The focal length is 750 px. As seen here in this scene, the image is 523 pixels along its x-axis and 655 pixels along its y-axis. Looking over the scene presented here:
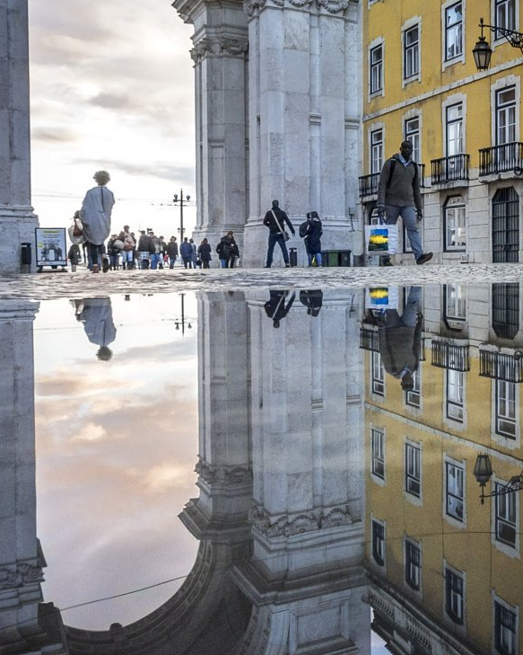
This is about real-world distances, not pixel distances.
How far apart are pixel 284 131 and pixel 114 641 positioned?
2100 cm

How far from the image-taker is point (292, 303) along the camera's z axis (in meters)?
6.62

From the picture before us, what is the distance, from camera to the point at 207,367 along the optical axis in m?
3.18

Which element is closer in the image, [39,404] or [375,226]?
[39,404]

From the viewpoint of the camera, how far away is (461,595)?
959 mm

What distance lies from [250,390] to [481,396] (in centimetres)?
80

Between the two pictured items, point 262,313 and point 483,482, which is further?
point 262,313

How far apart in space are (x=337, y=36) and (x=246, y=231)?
6.43 metres

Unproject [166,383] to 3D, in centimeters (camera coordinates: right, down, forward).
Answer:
(-36, 21, 284)

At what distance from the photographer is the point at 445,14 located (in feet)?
79.6

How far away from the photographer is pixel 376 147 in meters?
28.6

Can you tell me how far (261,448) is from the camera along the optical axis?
1884 millimetres

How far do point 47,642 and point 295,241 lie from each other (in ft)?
66.7

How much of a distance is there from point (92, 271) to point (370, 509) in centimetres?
1807

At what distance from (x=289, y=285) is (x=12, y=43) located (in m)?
11.3

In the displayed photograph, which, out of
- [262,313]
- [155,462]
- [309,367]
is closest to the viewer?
[155,462]

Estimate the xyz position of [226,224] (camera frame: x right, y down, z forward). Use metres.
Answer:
(-1.29, -3.81, 27.29)

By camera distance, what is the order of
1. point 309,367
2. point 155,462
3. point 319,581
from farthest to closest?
point 309,367, point 155,462, point 319,581

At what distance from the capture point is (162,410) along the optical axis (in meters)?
2.29

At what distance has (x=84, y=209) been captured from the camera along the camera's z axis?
48.7 feet

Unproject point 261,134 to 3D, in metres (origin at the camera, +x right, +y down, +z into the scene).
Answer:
(0.00, -5.57, 21.29)

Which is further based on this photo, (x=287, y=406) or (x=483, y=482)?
(x=287, y=406)

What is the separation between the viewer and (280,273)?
1489cm
